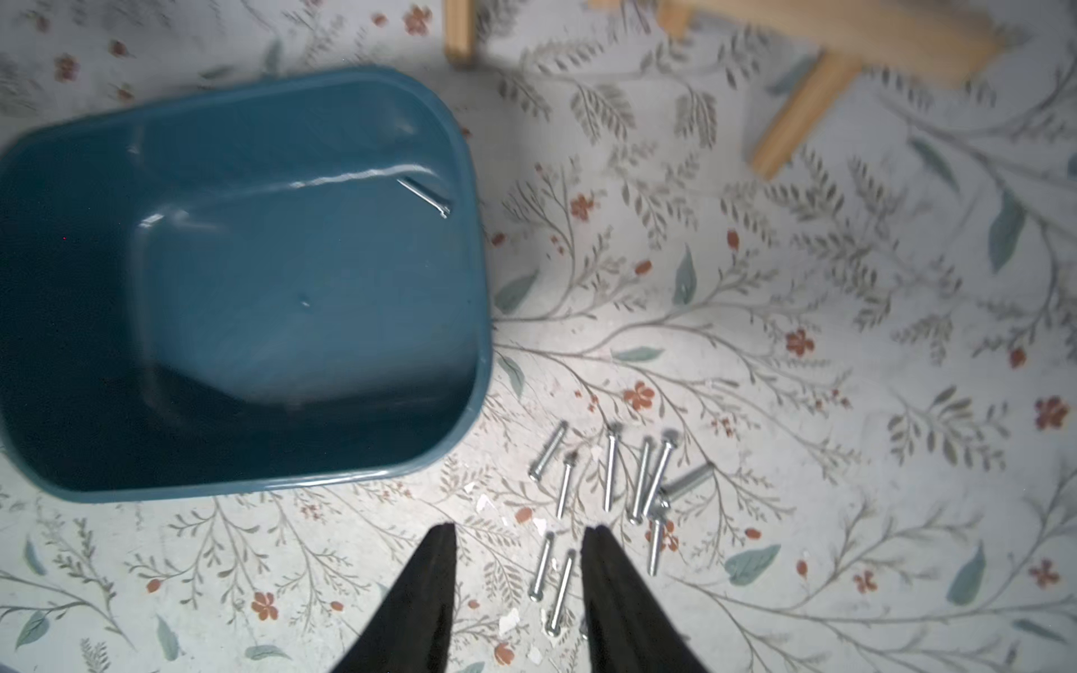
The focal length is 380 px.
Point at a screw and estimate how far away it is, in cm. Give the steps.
Position in the image: (536, 468)
Edges: (531, 479), (564, 421)
Span in pixels = sqrt((564 - 531)**2 + (479 - 421)**2) = 67 px
Real span ~ 3.7 cm
Depth = focal length * real span / span in pixels = 380 * 3.7 / 67 = 21.0 cm
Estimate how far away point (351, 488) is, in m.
0.234
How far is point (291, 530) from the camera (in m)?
0.238
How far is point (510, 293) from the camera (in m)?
0.223
